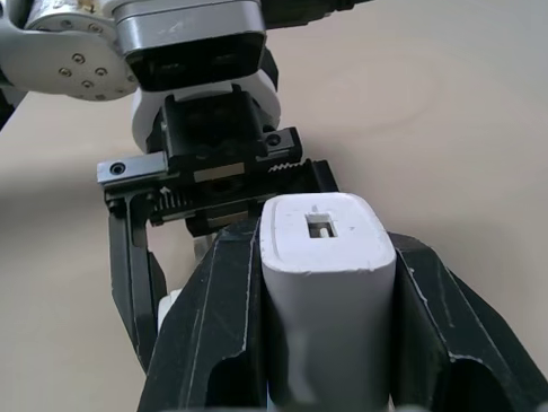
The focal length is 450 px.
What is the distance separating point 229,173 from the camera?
0.16 m

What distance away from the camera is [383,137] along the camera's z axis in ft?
0.94

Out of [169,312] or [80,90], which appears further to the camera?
[80,90]

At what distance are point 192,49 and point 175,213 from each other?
0.07 metres

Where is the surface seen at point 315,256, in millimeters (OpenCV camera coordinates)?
(6, 8, 70)

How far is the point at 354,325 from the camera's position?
0.07m

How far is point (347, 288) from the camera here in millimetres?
67

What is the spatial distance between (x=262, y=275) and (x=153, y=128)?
0.397 ft

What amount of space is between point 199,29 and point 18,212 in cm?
19.5

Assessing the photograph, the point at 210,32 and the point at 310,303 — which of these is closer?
the point at 310,303

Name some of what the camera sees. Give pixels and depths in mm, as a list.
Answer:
- white charger (326, 282): 67 mm

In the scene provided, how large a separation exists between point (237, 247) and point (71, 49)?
6.83 inches

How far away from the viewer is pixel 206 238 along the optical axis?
0.677 feet

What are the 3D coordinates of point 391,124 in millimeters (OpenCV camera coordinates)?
(80, -55, 299)

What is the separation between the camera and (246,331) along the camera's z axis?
2.40 inches

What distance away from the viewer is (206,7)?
0.12 meters

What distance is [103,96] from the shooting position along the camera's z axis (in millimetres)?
234

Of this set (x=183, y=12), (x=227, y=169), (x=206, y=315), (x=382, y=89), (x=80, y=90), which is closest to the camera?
(x=206, y=315)
